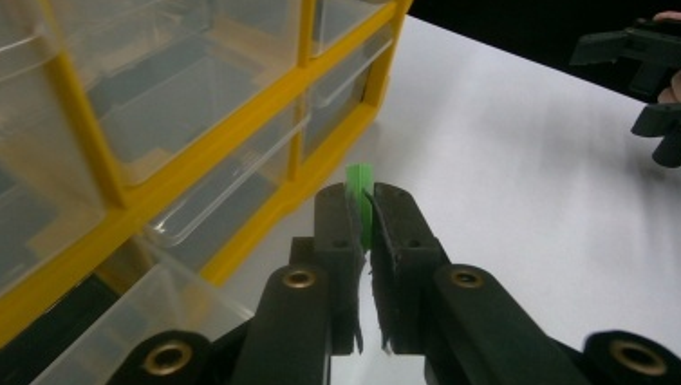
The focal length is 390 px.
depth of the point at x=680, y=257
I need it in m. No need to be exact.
0.34 m

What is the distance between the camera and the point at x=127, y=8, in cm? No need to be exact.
10 cm

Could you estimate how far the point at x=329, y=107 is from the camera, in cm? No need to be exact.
30 cm

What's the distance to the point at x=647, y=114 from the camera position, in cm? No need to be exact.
27 cm

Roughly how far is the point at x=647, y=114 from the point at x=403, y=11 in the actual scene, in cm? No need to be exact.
18 cm

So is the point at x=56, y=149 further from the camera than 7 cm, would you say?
yes

